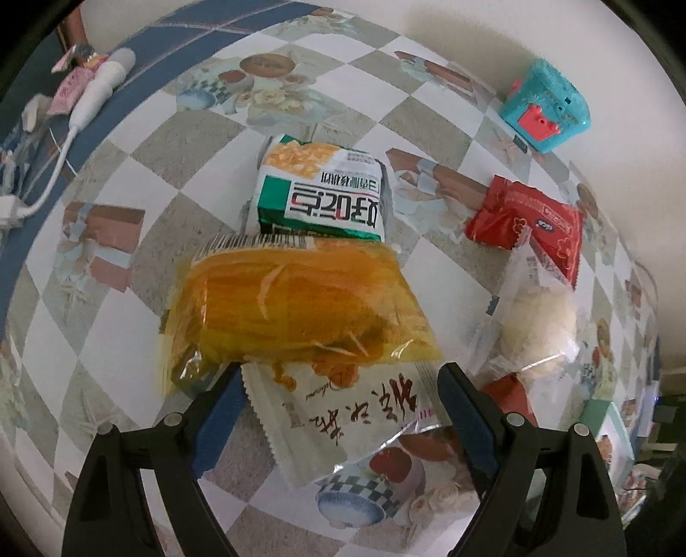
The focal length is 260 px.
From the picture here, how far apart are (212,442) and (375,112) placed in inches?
8.55

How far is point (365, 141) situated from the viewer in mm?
154

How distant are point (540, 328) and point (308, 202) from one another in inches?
5.40

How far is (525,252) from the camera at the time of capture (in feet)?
0.409

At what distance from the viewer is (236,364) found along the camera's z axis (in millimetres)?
99

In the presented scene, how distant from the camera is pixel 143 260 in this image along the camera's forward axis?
0.116 meters

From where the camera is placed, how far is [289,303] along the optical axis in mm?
90

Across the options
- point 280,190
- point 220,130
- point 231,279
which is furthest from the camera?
point 220,130

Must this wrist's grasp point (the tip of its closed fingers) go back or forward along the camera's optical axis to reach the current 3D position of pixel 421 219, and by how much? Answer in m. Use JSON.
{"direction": "forward", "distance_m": 0.020}

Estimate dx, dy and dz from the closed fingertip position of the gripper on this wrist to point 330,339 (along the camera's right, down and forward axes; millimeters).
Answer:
(-4, -19, -37)

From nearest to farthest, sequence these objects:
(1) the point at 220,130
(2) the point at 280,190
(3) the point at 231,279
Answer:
(3) the point at 231,279, (2) the point at 280,190, (1) the point at 220,130

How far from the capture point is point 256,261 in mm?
91

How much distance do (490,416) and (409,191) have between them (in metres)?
0.134

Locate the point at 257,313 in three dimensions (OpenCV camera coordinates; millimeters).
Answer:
(-30, 7, 88)

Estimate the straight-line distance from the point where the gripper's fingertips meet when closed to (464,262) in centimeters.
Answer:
9.7

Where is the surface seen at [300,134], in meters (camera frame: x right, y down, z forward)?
(-0.027, -0.103, 0.146)

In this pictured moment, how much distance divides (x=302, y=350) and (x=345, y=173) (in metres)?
0.084

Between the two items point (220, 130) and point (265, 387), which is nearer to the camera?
point (265, 387)

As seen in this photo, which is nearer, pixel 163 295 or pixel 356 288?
pixel 356 288

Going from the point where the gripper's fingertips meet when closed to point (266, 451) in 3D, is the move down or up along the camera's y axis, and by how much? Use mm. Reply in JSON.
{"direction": "down", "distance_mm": 45}

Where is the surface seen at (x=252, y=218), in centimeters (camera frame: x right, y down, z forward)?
(-3.9, -3.3, 10.6)

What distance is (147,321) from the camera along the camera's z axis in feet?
0.365

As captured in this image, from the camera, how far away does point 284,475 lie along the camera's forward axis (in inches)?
3.97

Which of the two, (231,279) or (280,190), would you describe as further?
(280,190)

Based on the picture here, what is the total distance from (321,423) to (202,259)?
0.084m

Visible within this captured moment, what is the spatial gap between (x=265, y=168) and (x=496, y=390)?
0.565ft

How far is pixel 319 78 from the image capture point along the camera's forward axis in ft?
0.525
